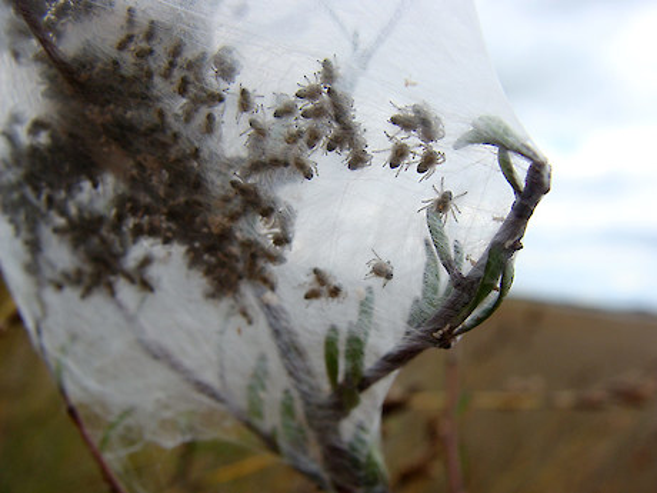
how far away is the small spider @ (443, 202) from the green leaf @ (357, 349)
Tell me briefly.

Looks like 1.9 cm.

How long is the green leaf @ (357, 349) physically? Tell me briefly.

Around 1.4 cm, longest side.

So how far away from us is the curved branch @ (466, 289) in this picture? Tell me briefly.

Looks like 8.9 cm.

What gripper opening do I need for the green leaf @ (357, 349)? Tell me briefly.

0.2 cm or so.

